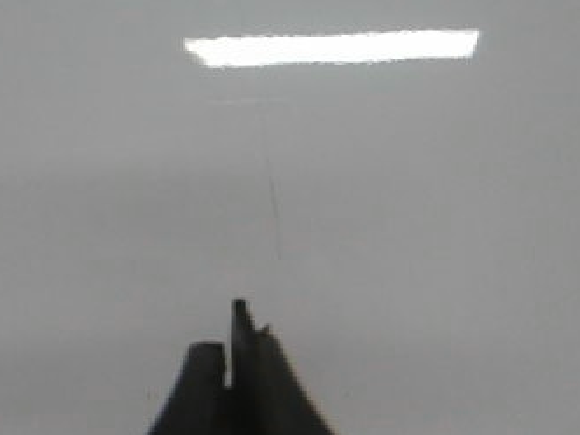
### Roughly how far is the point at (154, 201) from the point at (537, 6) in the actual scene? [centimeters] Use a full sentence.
The distance from the point at (154, 201) to the point at (537, 6) is 15.3 centimeters.

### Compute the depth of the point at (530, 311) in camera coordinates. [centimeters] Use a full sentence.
From the lens, the point at (530, 311) is about 32.6 centimeters away.

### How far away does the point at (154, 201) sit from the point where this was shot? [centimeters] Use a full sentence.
Along the camera's viewing axis, the point at (154, 201) is 31.4 centimeters out.

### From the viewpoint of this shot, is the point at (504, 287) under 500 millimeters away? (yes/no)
Yes.

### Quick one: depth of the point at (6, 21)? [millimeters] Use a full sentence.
The distance from the camera to the point at (6, 21) is 301 millimeters.

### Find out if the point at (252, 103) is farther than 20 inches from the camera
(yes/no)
No.

